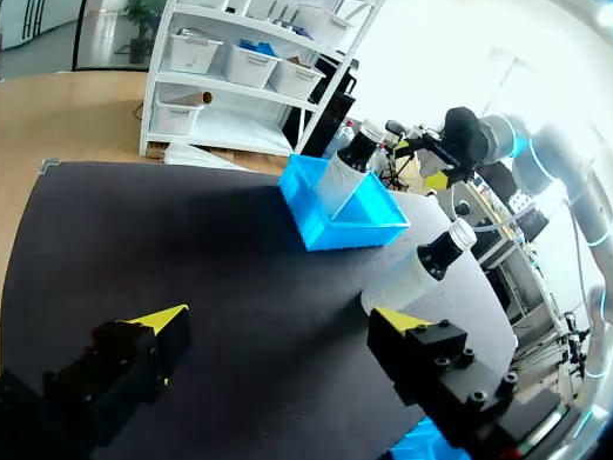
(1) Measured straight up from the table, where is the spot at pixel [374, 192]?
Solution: 5.2 cm
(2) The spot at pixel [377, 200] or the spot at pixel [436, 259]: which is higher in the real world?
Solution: The spot at pixel [436, 259]
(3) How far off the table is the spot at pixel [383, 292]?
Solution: 4.8 cm
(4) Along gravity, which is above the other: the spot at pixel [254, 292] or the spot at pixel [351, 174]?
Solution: The spot at pixel [351, 174]
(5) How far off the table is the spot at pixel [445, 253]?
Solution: 15.6 cm
